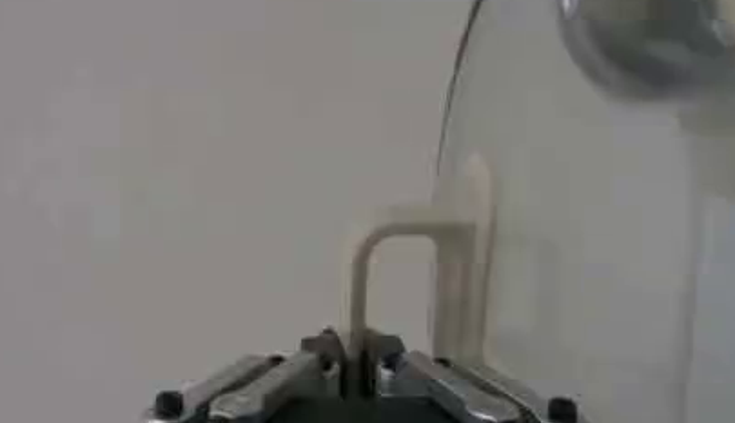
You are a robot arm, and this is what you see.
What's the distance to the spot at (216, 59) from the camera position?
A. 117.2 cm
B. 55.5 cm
B

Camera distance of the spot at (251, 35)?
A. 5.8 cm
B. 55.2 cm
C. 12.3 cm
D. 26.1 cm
B

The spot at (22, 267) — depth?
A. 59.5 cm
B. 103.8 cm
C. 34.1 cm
A

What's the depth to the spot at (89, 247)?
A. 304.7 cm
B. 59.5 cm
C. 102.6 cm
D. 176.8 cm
B

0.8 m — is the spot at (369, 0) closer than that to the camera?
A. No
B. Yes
B

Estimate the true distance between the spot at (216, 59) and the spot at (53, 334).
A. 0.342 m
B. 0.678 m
A

